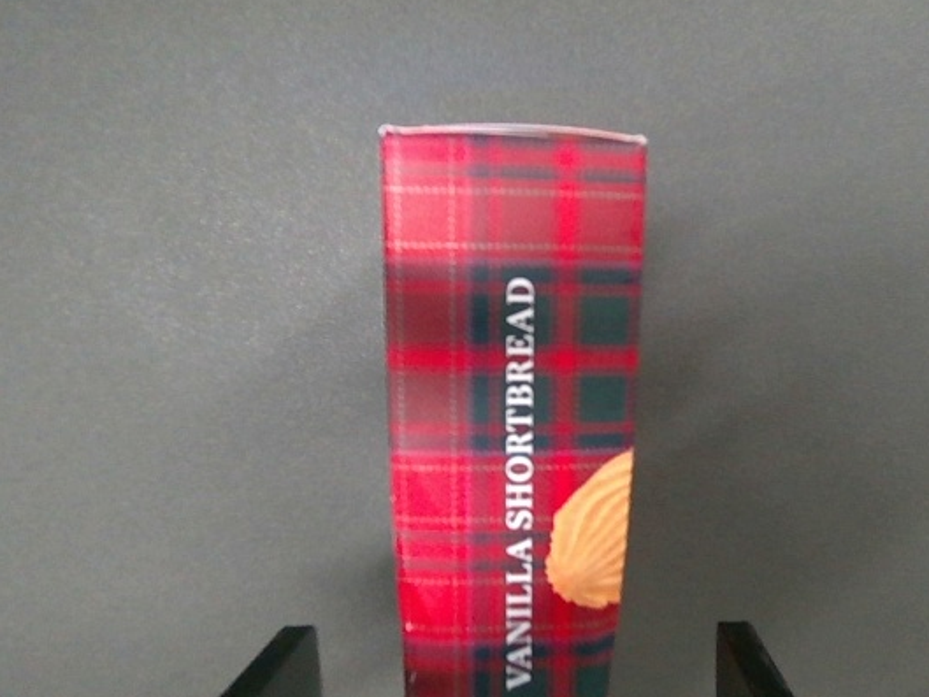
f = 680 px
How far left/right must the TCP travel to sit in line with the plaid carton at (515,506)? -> 0.4 centimetres right.
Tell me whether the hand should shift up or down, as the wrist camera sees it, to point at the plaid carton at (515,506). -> Up.
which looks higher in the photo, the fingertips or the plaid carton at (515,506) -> The plaid carton at (515,506).
